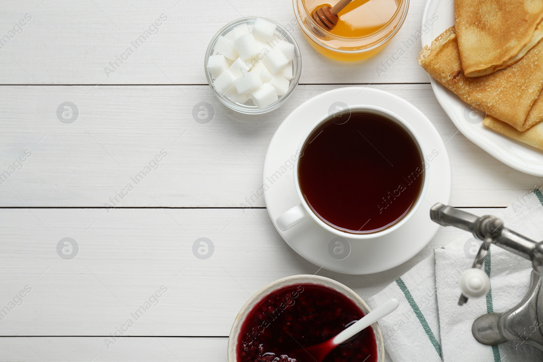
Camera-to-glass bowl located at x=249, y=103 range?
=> 50.1 centimeters
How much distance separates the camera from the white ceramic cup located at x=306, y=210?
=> 42.4 centimeters
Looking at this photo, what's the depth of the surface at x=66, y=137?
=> 52.4 centimeters
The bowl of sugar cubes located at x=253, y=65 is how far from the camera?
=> 49.2 centimeters
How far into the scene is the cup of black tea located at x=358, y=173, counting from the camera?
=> 43.8 centimeters
